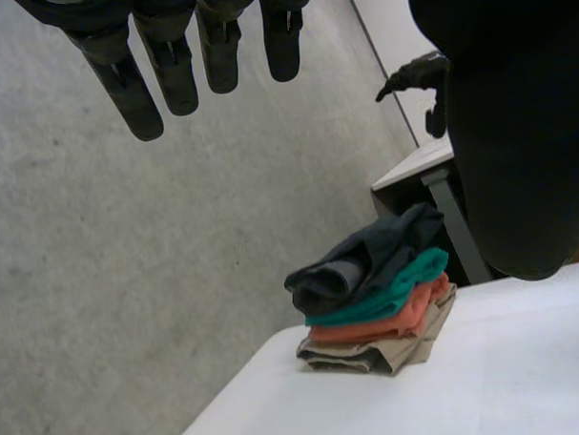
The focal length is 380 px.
Report the point-to-point distance between the grey leg at pixel 456,219 and the spot at 404,302. (Unit: mm) No need to be exact.
=> 1202 mm
Give the depth of the grey leg at pixel 456,219 relative to the camera. (Unit: mm) No need to be exact.
=> 1610 mm
How far are the spot at 399,153 and the spot at 160,161 from each other in mm? No need to be exact.
=> 1762 mm
What depth would a depth sensor at the camera report for the spot at 404,302 in mm? No need to be exact.
=> 548 mm
Okay, the spot at 270,242 versus the spot at 51,155: which one's closer to the camera?
=> The spot at 51,155
At what distance from the camera does the spot at 155,342 appear in mm? No need to be exact.
=> 722 mm
What distance is there between the spot at 309,18 and the spot at 51,155 in mm? No need to be exact.
=> 1603 mm
What's the camera's distance to the spot at 399,153 in mm? No need to be exact.
=> 2320 mm
